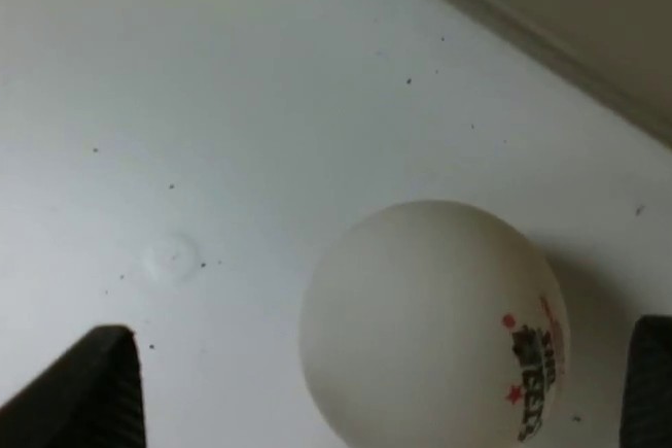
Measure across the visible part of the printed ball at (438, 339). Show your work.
True span ≈ 4.0 cm
Edges: (298, 339), (570, 339)
Apparent span = 570 - 298 = 272 px
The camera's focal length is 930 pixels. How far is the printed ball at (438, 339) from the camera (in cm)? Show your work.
Depth = focal length × true span / apparent span = 930 × 4.0 / 272 = 13.7 cm
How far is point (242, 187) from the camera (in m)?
0.181
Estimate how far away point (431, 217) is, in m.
0.138
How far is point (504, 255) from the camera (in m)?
0.132
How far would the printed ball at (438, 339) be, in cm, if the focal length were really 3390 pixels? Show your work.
Depth = focal length × true span / apparent span = 3390 × 4.0 / 272 = 49.9 cm
